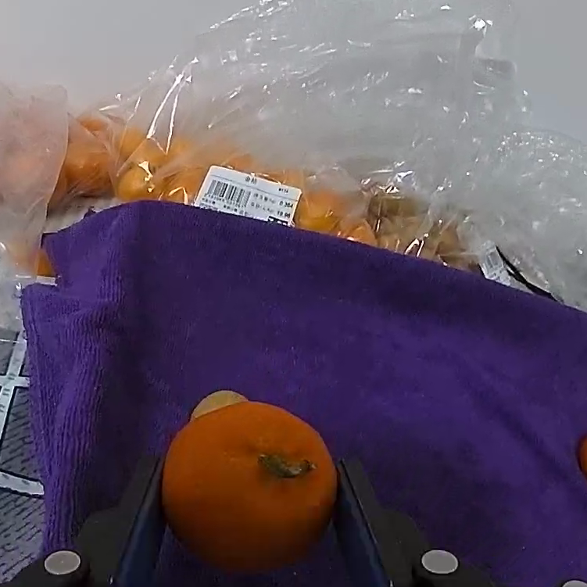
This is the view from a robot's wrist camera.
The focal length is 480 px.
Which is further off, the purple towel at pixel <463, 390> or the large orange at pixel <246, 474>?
purple towel

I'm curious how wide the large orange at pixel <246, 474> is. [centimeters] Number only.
3.9

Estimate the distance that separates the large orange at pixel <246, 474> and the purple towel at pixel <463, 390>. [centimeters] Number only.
17.2

